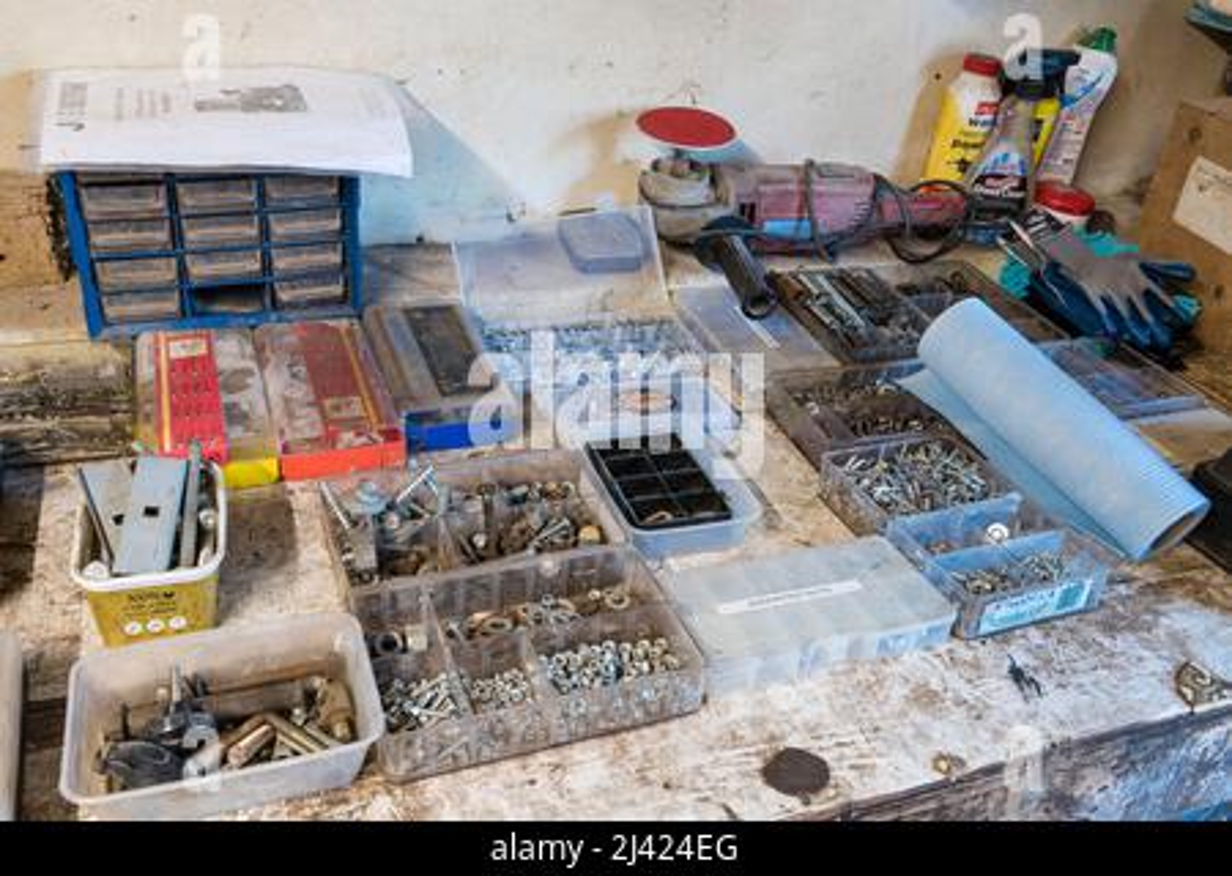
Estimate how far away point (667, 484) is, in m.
1.091
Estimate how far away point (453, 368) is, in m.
1.165
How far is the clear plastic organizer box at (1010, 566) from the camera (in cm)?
103.8
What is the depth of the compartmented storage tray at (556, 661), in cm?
90.1
